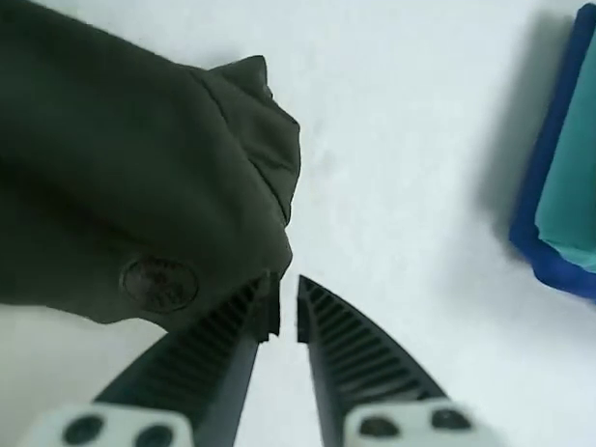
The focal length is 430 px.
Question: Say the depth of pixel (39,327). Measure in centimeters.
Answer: It's about 18.7 cm away.

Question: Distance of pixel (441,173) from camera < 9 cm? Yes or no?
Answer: no

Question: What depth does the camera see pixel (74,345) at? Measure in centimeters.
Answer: Somewhere near 18.7 cm.

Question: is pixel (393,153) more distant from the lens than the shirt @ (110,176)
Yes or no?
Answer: yes

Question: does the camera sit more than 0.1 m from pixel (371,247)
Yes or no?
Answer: yes

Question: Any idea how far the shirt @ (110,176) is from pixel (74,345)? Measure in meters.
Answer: That's roughly 0.074 m.

